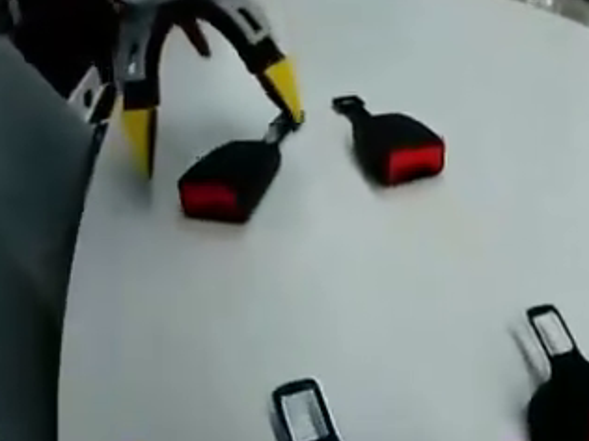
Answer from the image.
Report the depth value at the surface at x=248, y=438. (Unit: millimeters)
150 mm, roughly.
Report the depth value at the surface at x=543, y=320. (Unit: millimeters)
164 mm, roughly.
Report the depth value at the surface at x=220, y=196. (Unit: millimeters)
250 mm, roughly.
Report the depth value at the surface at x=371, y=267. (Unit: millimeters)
216 mm, roughly.
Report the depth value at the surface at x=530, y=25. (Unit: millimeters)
693 mm, roughly.
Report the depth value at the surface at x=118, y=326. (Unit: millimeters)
207 mm, roughly.
